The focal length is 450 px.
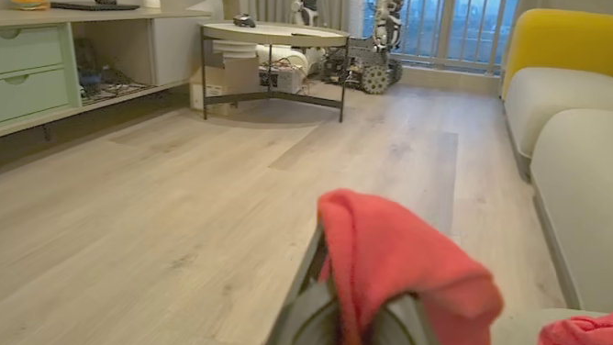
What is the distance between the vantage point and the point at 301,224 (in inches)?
54.67

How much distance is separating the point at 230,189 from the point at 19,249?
614 mm

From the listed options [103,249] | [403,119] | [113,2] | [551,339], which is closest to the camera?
[551,339]

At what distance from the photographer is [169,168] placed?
5.806ft

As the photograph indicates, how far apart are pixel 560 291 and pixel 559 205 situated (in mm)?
222

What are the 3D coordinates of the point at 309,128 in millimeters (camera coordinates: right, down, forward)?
(20, -218, 2324)

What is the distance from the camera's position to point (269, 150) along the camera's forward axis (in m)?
1.998

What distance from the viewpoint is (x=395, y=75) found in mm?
3486

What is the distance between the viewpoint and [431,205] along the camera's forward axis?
153.2 cm

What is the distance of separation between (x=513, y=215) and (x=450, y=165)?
1.499 feet

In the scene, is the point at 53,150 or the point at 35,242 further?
the point at 53,150

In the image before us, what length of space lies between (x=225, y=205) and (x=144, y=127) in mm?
945

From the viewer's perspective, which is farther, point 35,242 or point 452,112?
point 452,112

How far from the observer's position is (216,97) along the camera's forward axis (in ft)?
7.752

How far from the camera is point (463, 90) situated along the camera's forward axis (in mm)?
3484

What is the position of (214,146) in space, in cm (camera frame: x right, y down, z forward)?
(-39.1, -11.1, 201.3)

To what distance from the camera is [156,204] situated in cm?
148.3

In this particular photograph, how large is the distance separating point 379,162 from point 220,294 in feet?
3.396

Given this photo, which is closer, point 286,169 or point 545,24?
point 286,169

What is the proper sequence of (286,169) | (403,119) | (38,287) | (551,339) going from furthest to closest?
1. (403,119)
2. (286,169)
3. (38,287)
4. (551,339)

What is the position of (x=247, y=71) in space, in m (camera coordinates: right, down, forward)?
(-0.318, -0.551, 2.520)

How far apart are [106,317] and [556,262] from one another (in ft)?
3.683

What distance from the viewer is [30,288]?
3.562ft
